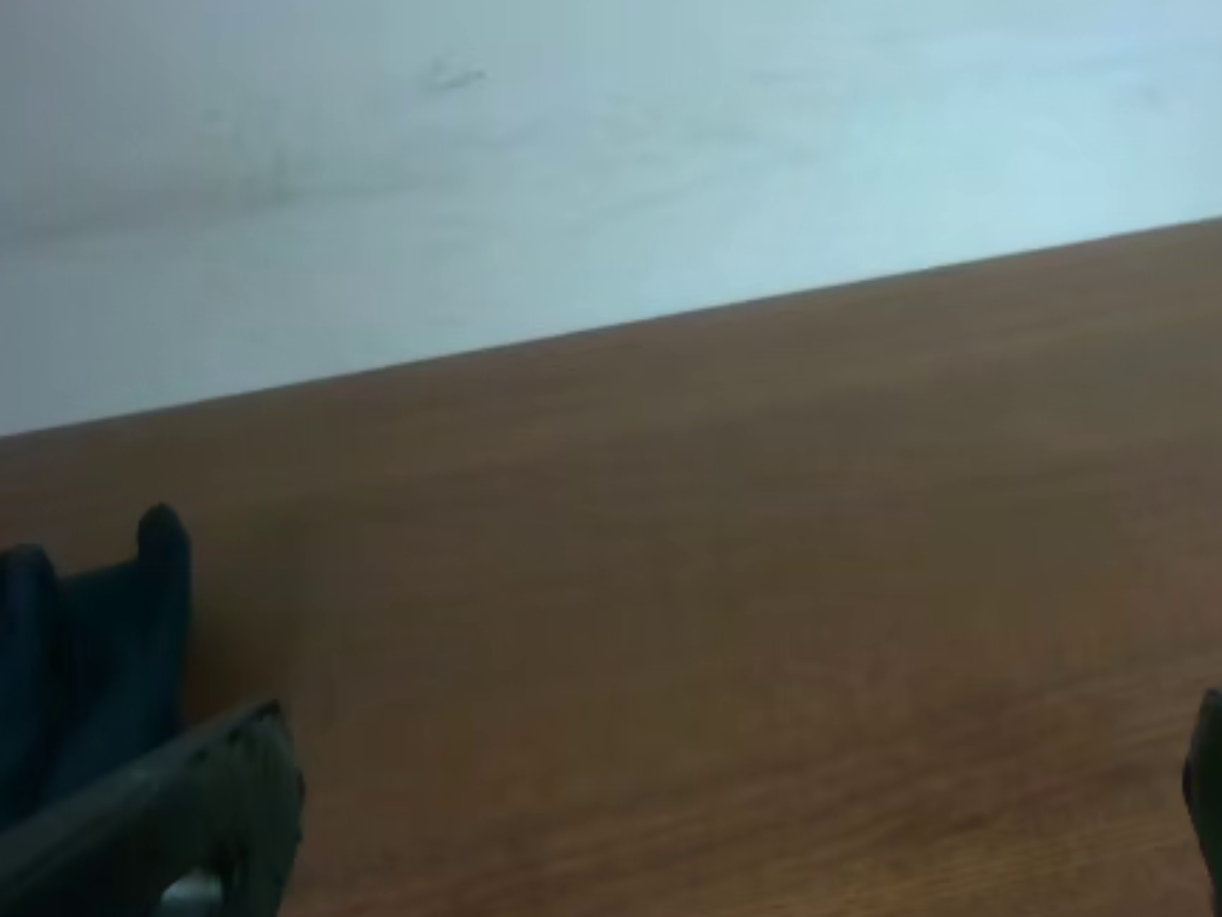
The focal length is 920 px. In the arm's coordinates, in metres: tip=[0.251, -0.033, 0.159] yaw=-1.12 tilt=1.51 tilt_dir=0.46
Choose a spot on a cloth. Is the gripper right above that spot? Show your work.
Cloth: pixel (7, 700)
Spot straight below the gripper: below the image
Error right in the image ≈ -0.276 m
Error up in the image ≈ 0.159 m
Image right, in the arm's axes = (cos(yaw), sin(yaw)) = (cos(-1.12), sin(-1.12)) = (0.436, -0.900)
Image up, in the arm's axes = (-sin(yaw), cos(yaw)) = (0.900, 0.436)
Move = error right * image right + error up * image up = -0.276 * (0.436, -0.900) + 0.159 * (0.900, 0.436) = (0.023, 0.318) m
Target = tip + move = (0.251, -0.033) + (0.023, 0.318) = (0.274, 0.285) m
Length of the move = sqrt(0.023^2 + 0.318^2) = 0.319 m
Lined up (within 0.02 m)? 0.319 >= 0.02, so no
